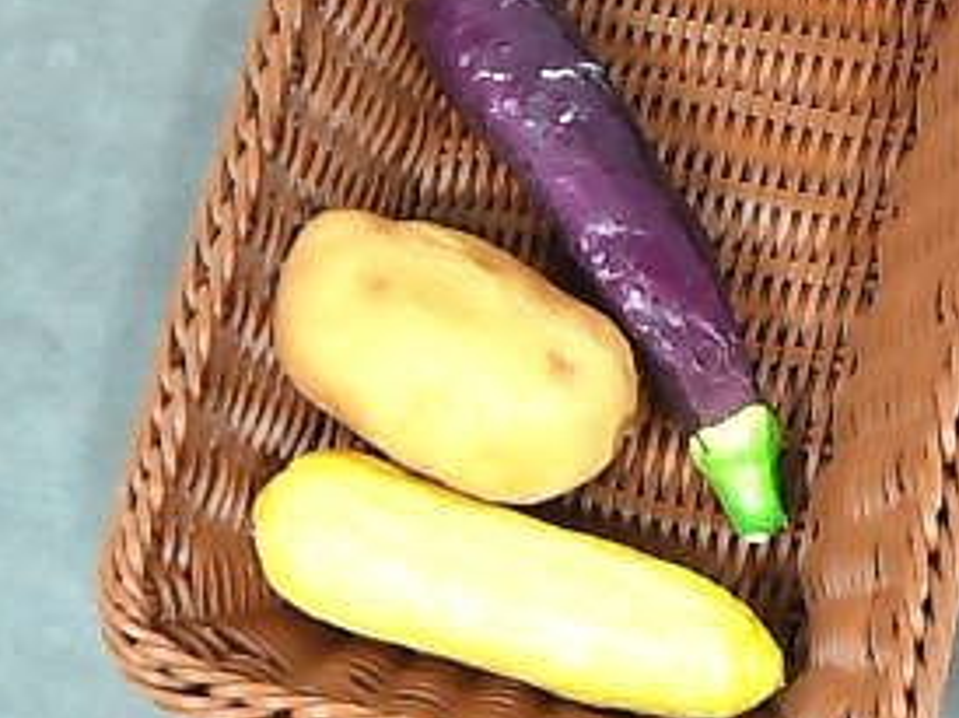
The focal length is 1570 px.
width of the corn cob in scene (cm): 3.8
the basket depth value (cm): 35.4
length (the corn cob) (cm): 13.1
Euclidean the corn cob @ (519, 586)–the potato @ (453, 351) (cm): 5.6
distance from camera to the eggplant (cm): 38.0
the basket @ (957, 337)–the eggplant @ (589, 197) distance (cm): 9.3
